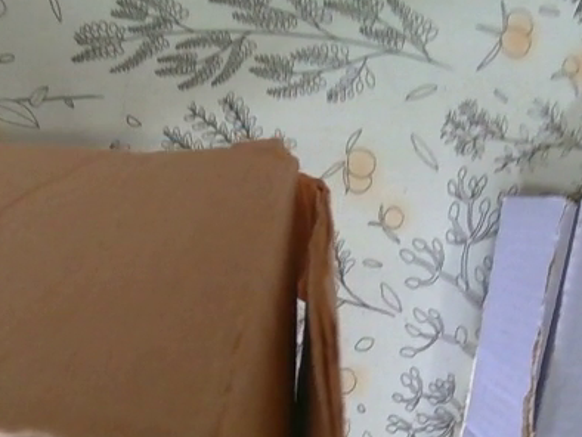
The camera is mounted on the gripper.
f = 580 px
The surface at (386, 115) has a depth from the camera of 18.2 centimeters.
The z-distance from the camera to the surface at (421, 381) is 19.1 centimeters.
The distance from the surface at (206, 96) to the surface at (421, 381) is 11.5 centimeters.
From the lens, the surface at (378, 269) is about 18.5 centimeters away.
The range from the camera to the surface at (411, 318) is 18.9 centimeters.
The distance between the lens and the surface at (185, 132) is 16.6 centimeters.
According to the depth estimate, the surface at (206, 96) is 16.7 centimeters from the camera.
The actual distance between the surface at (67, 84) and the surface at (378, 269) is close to 10.7 centimeters.
